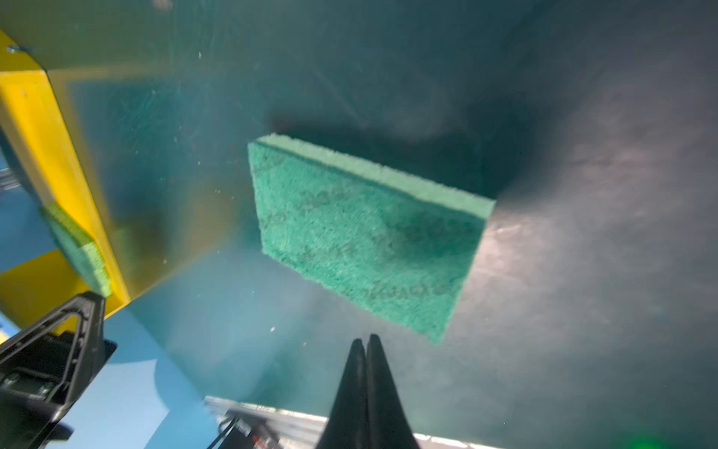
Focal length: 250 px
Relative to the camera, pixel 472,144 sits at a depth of 0.094 meters.
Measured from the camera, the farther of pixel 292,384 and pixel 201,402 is pixel 201,402.
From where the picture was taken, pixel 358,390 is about 0.067 meters away.
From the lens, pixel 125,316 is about 0.674 meters away.
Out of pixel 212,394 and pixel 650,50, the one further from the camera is pixel 212,394.
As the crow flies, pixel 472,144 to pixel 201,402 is 0.970 meters.
